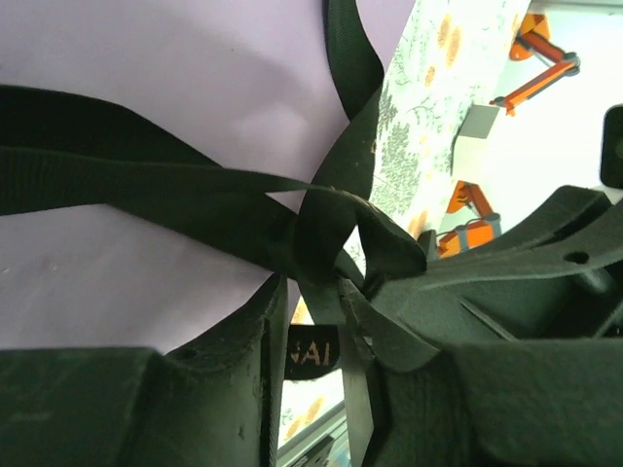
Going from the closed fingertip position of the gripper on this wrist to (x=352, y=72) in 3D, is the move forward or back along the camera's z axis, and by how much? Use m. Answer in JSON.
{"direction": "forward", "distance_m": 0.025}

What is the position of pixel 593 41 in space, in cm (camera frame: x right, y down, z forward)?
(45.1, -30.5, 59.7)

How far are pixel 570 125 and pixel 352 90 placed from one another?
59.1 cm

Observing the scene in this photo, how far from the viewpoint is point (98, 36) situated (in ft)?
0.262

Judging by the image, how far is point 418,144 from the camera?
0.387 meters

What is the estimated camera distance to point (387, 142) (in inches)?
12.66

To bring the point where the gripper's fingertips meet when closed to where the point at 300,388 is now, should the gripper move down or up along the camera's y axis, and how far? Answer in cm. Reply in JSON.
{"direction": "down", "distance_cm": 12.9}

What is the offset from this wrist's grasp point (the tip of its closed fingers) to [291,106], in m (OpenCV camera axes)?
(-0.008, -0.069, 0.000)

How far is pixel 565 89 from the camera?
0.610 m

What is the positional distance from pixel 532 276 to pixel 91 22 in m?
0.151

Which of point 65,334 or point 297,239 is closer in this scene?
point 65,334

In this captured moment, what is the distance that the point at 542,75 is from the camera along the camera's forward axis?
24.68 inches

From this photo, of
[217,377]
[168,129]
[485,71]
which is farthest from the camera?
[485,71]

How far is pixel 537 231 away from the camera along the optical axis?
16.2cm

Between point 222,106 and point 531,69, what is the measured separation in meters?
0.698

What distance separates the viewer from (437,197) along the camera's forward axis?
1.763ft

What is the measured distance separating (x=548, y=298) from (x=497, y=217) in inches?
21.45

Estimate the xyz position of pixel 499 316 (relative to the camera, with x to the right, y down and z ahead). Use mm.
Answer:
(74, 32, 145)

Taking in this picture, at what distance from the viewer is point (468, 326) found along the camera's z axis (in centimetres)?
14.2

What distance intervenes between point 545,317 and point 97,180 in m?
0.165

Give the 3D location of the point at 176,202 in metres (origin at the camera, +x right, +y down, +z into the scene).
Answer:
(-0.038, -0.009, 0.111)

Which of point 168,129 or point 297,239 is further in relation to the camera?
point 297,239

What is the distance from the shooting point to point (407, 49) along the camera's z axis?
0.289 meters

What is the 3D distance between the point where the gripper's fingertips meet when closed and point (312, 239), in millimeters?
17

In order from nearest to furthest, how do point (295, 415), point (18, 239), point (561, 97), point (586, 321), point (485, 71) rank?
point (18, 239) → point (586, 321) → point (295, 415) → point (485, 71) → point (561, 97)

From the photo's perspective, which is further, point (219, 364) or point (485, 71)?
point (485, 71)

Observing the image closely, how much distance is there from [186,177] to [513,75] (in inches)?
28.06
